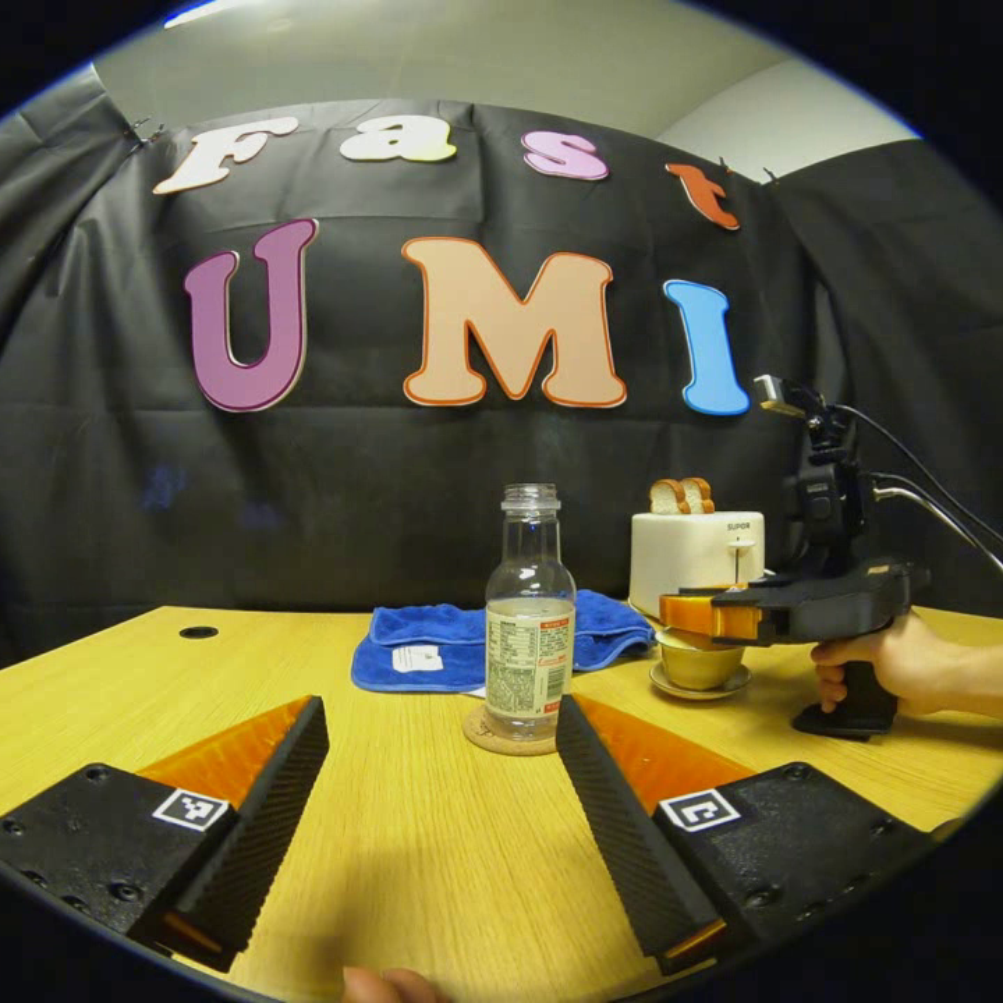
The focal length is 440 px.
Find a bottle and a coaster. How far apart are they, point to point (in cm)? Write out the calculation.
Bottle: at (528, 620), depth ≈ 25.9 cm
Coaster: at (509, 734), depth ≈ 27.0 cm
Gap across the image ≈ 10.2 cm
Depth gap = 27.0 − 25.9 = 1.1 cm
Total distance = √(gap across the image² + depth gap²) = √(10.2² + 1.1²) = 10.3 cm
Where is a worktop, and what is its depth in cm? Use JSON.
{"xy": [418, 836], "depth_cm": 16.8}
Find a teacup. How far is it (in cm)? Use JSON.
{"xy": [700, 663], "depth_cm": 28.6}
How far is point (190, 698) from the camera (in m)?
0.32
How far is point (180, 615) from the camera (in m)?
0.57
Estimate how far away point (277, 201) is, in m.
0.56
